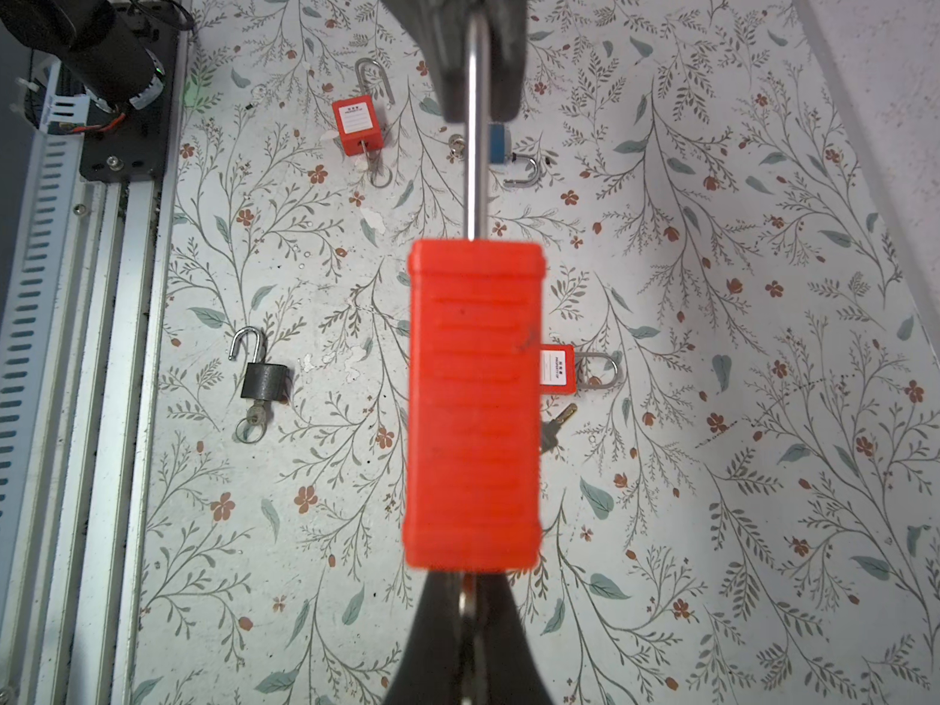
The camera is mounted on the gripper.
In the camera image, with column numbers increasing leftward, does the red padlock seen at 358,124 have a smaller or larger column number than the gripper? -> larger
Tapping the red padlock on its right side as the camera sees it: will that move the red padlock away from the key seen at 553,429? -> yes
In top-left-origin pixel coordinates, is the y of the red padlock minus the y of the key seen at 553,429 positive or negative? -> negative
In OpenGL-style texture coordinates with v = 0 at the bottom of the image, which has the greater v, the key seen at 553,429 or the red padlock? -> the red padlock
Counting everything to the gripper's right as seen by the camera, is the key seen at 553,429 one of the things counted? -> yes
